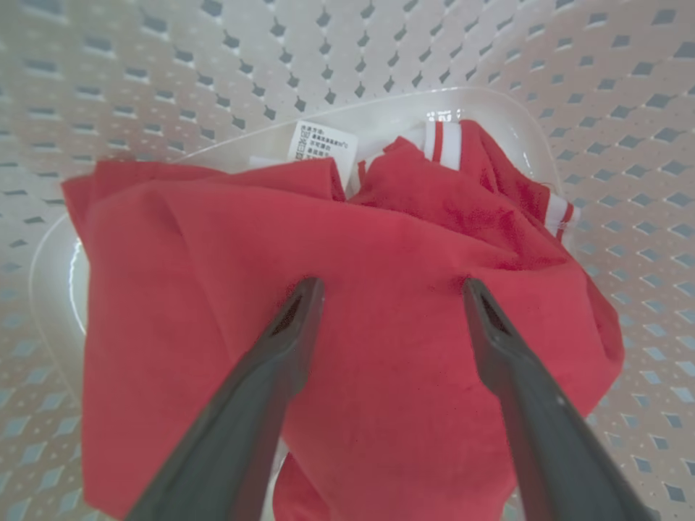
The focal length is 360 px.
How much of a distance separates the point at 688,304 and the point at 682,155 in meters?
0.060

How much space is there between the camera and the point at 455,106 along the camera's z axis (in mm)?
175

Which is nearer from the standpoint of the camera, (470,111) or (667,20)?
(667,20)

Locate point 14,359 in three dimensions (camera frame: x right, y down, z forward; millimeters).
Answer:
(-131, 39, 145)

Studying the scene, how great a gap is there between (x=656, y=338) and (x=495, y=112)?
13.1 cm

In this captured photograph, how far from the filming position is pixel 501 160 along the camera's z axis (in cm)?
17.1

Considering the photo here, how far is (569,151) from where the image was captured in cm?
15.3

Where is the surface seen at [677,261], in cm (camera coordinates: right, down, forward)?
(13.1, 0.0, 12.2)

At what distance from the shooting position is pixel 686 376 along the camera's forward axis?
125 mm

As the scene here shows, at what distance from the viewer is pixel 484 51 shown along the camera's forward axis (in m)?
0.145

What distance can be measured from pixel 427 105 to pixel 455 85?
16mm

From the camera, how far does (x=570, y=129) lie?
0.481 ft

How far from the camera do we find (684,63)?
0.313ft

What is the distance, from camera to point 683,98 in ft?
0.328

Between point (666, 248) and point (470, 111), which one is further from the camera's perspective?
point (470, 111)

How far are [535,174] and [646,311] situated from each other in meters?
0.085

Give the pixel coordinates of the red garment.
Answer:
(389, 348)

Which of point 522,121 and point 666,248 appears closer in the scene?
point 666,248
